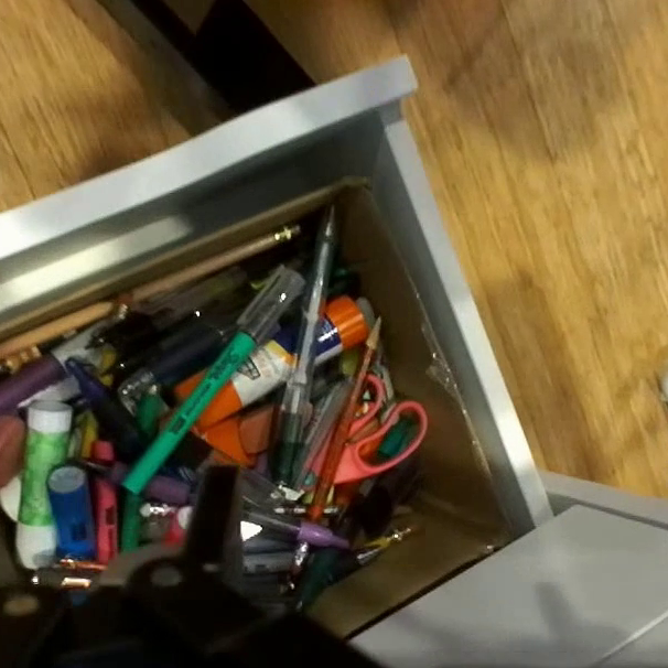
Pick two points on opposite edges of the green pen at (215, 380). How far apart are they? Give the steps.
Real size ≈ 13.3 cm
Edge pixels: (135, 493), (294, 271)
Size in pixels = √((294 - 135)² + (493 - 271)²) = 273 px
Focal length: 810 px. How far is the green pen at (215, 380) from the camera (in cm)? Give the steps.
Distance = focal length · real size / size in pixels = 810 · 13.3 / 273 = 39.5 cm
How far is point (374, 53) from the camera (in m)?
0.84
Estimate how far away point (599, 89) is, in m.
0.93
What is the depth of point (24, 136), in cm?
73.7
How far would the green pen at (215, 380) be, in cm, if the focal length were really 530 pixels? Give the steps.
Distance = focal length · real size / size in pixels = 530 · 13.3 / 273 = 25.8 cm
